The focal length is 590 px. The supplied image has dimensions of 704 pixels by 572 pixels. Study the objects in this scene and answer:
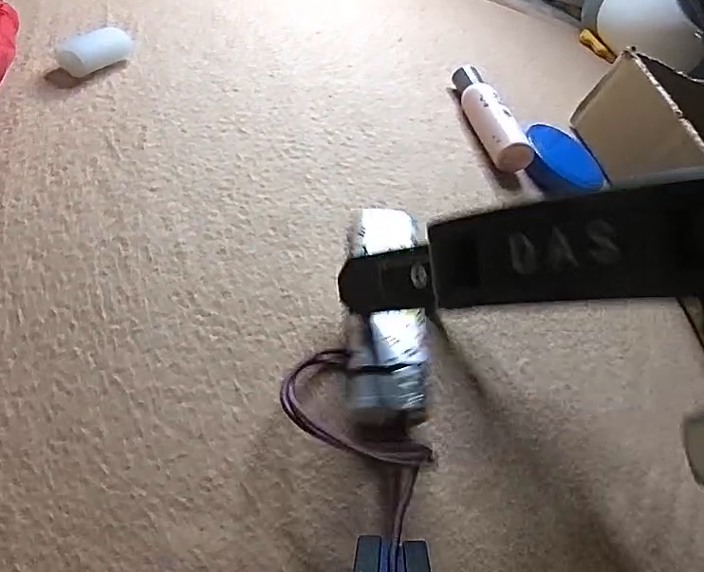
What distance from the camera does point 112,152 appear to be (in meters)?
0.203

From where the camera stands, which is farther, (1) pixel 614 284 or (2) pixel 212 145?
(2) pixel 212 145

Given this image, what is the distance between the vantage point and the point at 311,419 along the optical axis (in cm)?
16.7

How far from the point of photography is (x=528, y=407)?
19.9cm

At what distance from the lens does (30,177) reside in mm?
184

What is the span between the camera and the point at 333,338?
0.614 feet

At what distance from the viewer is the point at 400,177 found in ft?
0.815

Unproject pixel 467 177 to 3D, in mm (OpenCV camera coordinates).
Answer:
(53, -52, 268)

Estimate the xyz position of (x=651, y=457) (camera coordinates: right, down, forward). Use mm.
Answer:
(122, 66, 207)

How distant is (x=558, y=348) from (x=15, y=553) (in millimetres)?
202

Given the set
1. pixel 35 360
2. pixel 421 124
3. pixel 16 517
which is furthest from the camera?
pixel 421 124

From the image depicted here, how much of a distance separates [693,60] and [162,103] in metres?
0.476

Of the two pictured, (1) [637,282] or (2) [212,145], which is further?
(2) [212,145]

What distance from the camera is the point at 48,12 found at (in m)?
0.247

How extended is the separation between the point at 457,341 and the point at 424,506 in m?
0.064

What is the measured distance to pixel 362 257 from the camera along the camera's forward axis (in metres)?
0.175

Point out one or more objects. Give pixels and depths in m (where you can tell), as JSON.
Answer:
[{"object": "tan carpet", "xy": [9, 466], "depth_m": 0.128}, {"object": "case", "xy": [388, 361], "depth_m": 0.173}, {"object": "purple cord", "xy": [388, 461]}]

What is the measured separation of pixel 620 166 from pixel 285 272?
224 millimetres
